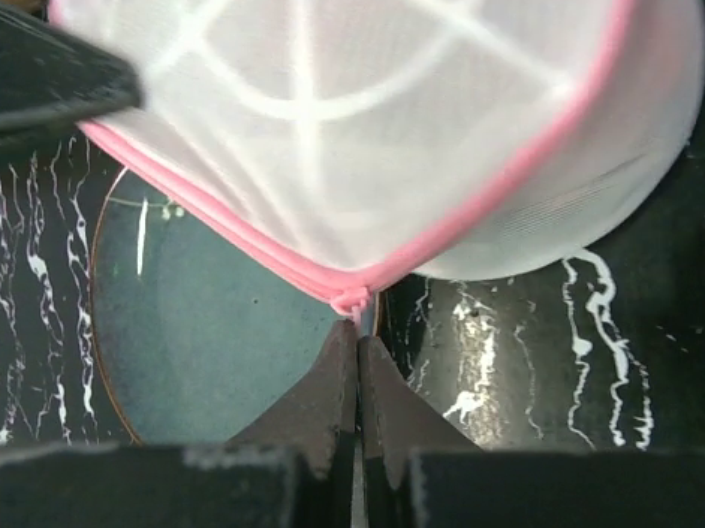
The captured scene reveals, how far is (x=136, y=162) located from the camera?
0.532 ft

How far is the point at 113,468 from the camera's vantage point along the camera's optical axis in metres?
0.03

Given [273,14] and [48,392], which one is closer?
[273,14]

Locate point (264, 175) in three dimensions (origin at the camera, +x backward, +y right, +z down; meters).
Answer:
(-0.148, -0.022, -0.022)

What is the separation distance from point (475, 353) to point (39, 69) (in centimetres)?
19.4

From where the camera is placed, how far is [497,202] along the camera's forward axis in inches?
5.27

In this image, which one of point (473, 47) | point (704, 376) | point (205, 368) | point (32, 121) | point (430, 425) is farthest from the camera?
point (205, 368)

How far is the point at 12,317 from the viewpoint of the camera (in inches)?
18.50

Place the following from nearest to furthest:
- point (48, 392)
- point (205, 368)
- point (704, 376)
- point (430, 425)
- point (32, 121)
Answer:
point (430, 425)
point (32, 121)
point (704, 376)
point (205, 368)
point (48, 392)

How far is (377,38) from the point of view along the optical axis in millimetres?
133

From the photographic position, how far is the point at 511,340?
0.25 m

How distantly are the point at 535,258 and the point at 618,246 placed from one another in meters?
0.03

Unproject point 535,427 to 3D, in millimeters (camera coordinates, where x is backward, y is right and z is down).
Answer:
(-242, 77, 69)

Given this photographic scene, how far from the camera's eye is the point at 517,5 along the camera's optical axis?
0.12 m

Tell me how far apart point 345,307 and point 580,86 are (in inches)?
2.82

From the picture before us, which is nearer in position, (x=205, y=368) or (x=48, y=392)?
(x=205, y=368)

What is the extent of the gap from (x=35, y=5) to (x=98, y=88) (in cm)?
34.6

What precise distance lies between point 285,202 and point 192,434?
0.744 feet

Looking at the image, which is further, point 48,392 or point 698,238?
point 48,392

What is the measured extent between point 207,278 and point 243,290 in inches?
1.14

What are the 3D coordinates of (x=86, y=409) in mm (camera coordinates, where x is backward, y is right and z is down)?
(-414, -188, 103)

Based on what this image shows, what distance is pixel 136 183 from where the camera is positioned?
0.36 metres

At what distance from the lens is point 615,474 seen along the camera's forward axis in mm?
33
